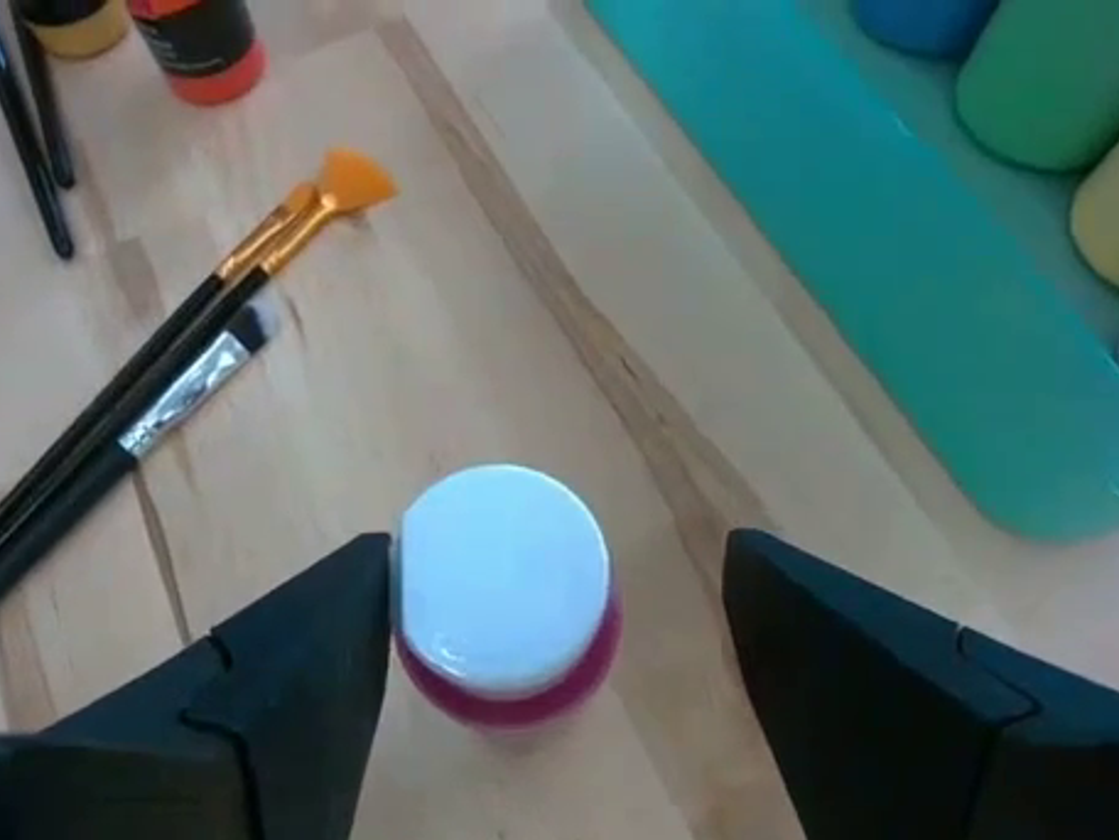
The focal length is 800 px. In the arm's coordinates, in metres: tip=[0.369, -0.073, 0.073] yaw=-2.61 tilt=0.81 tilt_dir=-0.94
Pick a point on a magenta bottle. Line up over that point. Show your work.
Magenta bottle: pixel (506, 602)
Going straight down, the gripper lands at: (574, 570)
Gap right in the picture ≈ -0.007 m
Gap up in the picture ≈ -0.008 m
Picture right, in the arm's axes = (cos(yaw), sin(yaw)) = (cos(-2.61), sin(-2.61)) = (-0.862, -0.507)
Picture up, in the arm's axes = (-sin(yaw), cos(yaw)) = (0.507, -0.862)
Move = gap right · picture right + gap up · picture up = -0.007 · (-0.862, -0.507) + (-0.008) · (0.507, -0.862) = (0.002, 0.010) m
New position = tip + move = (0.369, -0.073) + (0.002, 0.010) = (0.371, -0.063) m
Length of the move = √(0.002² + 0.010²) = 0.010 m
Lined up before moving (within 0.02 m)? 0.010 < 0.02, so yes
